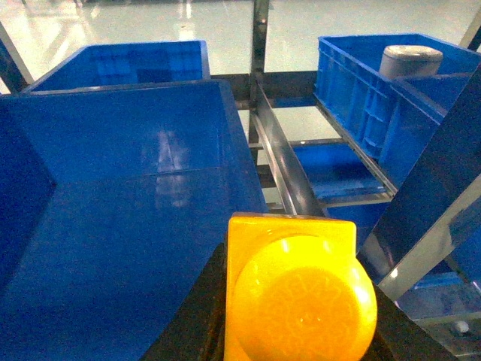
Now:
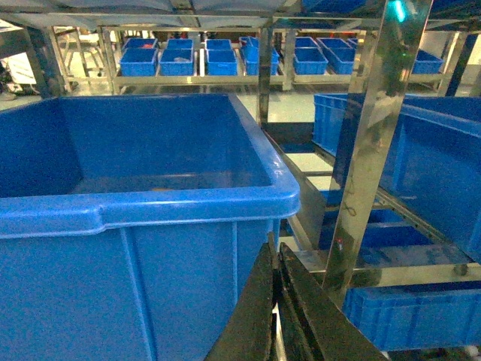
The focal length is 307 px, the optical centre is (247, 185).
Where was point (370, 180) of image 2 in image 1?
[401, 287]
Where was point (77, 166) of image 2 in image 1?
[47, 175]
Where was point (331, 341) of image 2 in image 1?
on the gripper
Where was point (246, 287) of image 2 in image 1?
on the gripper
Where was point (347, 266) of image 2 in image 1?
hidden
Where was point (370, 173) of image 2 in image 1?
[404, 283]
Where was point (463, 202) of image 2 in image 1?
out of view
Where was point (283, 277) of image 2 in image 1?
on the gripper
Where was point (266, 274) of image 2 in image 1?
on the gripper
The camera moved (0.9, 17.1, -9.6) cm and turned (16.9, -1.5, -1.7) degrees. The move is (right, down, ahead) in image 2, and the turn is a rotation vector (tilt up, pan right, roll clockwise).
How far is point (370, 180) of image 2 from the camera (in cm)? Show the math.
Match in image 1: (401, 287)
Lens distortion: small
With the camera's turn undone = (401, 287) rotated by (-16.9, 1.5, 1.7) degrees = (433, 411)
Shift in y = 411 - 180 = 231 px
Pixels from centre = 411 - 185 = 226 px
Depth = (focal length × move down - pixels from centre × move ahead) / shift = (307 × 17.1 - 226 × (-9.6)) / 231 = (5249.7 - (-2169.6)) / 231 = 7419.3 / 231 = 32.1 cm
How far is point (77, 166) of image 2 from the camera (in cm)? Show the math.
Match in image 1: (47, 175)
Lens distortion: small
With the camera's turn undone = (47, 175) rotated by (-16.9, 1.5, 1.7) degrees = (51, 261)
Shift in y = 261 - 166 = 95 px
Pixels from centre = 261 - 185 = 76 px
Depth = (focal length × move down - pixels from centre × move ahead) / shift = (307 × 17.1 - 76 × (-9.6)) / 95 = (5249.7 - (-729.6)) / 95 = 5979.3 / 95 = 62.9 cm
